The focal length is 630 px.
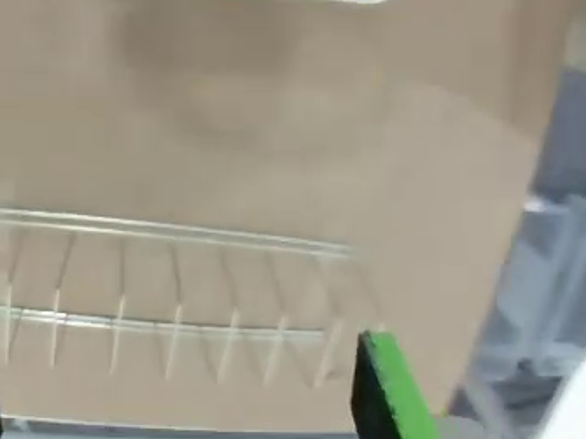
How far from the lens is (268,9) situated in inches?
17.14

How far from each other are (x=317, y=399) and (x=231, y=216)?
213 mm

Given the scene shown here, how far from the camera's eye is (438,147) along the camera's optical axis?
1.678 feet

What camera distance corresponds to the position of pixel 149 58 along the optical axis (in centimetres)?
43.0

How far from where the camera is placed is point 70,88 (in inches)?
16.70

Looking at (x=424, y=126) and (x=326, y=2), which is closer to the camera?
(x=326, y=2)

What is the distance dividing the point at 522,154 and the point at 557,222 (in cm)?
118.0

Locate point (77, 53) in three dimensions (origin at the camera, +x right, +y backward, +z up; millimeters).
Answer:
(-147, -415, 117)

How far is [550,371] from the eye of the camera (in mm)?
1853

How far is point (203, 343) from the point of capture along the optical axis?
0.536 m

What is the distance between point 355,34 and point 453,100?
101 millimetres

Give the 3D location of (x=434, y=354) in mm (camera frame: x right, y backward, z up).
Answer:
(140, -602, -129)

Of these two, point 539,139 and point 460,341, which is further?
point 460,341

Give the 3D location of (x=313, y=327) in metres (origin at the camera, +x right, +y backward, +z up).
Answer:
(0.020, -0.556, -0.095)

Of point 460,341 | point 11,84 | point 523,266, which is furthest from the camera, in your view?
point 523,266

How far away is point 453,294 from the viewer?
57.8cm

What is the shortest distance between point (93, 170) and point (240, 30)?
0.149 m

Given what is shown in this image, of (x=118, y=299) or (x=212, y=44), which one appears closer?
(x=212, y=44)

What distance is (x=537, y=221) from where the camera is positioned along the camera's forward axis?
1.598 metres

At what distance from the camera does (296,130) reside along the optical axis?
0.478m

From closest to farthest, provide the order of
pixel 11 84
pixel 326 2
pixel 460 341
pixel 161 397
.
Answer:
pixel 11 84 < pixel 326 2 < pixel 161 397 < pixel 460 341

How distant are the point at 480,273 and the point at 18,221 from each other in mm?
404

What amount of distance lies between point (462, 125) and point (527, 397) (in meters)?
1.764
